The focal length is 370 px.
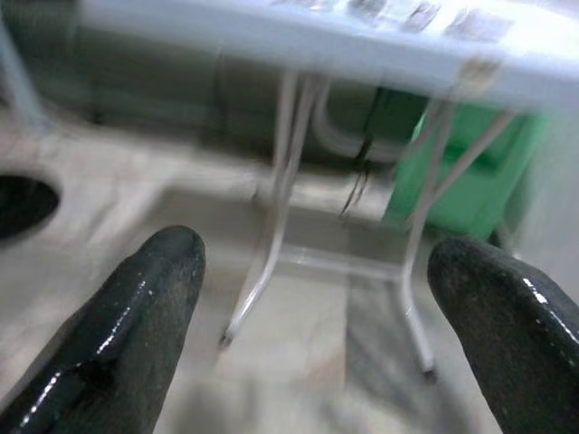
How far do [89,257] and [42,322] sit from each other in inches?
8.31

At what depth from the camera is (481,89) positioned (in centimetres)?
33.1

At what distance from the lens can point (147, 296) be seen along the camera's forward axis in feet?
0.216

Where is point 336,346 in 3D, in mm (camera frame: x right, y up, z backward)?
(101, -319, -896)

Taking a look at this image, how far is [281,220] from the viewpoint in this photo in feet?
2.988

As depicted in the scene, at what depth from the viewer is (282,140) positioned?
80.4cm

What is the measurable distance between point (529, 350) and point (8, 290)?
44.03 inches

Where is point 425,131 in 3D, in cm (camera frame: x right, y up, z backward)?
(30.5, 19.7, -85.6)

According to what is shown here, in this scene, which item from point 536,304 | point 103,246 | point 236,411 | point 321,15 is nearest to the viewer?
point 536,304

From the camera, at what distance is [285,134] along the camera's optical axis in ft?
2.579

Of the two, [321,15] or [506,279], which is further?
[321,15]

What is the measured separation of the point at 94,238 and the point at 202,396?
57.3cm

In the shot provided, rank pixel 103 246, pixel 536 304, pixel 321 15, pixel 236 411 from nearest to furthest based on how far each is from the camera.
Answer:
pixel 536 304, pixel 321 15, pixel 236 411, pixel 103 246

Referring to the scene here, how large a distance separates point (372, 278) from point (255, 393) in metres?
0.465

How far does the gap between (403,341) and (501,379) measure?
3.055ft

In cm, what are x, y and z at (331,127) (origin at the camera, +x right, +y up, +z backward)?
(8.7, 20.6, -86.0)

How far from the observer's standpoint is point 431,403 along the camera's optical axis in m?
0.826

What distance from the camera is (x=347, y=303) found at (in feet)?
3.260

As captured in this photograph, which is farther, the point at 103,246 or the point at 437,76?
the point at 103,246

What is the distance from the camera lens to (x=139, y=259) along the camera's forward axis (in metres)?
0.075

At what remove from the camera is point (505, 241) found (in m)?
1.212

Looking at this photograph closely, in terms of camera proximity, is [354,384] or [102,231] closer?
[354,384]
